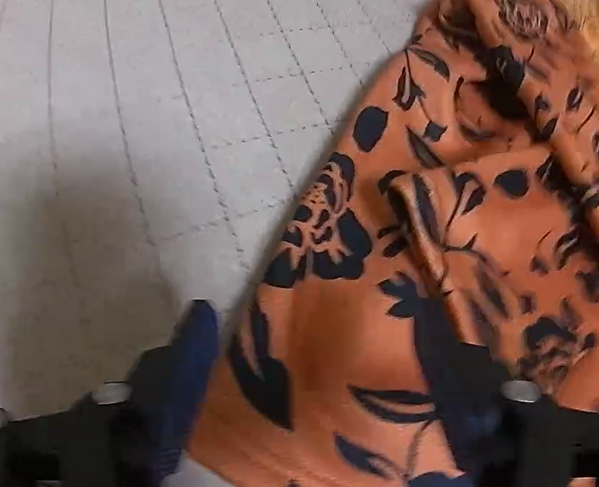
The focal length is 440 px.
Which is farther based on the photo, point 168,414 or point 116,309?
point 116,309

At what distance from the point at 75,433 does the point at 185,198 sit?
98mm

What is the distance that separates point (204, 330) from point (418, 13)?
21.9 cm

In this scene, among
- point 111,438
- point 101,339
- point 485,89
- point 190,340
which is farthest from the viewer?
point 485,89

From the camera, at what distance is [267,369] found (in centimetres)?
12.6

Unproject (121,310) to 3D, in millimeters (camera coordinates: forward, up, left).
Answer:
(132, -22, 57)

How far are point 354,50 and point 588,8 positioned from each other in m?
0.305

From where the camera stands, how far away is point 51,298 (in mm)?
127

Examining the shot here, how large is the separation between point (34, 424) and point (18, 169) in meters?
0.107

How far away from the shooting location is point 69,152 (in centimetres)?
14.6

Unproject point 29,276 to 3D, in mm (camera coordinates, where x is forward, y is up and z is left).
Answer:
(128, -13, 91)

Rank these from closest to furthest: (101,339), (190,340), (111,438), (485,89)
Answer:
(111,438) → (190,340) → (101,339) → (485,89)

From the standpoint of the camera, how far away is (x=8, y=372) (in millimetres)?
114

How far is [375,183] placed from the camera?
165 millimetres

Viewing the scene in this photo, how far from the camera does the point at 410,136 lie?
18.2 cm

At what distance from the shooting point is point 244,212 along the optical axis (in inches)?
5.98

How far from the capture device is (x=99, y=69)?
16.3 cm

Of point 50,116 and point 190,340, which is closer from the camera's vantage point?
point 190,340

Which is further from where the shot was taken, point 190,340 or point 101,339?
point 101,339

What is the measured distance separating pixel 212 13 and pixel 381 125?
0.331 ft

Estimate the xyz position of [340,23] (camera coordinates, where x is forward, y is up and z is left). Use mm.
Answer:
(204, 112, -20)

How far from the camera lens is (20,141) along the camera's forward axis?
0.143 m
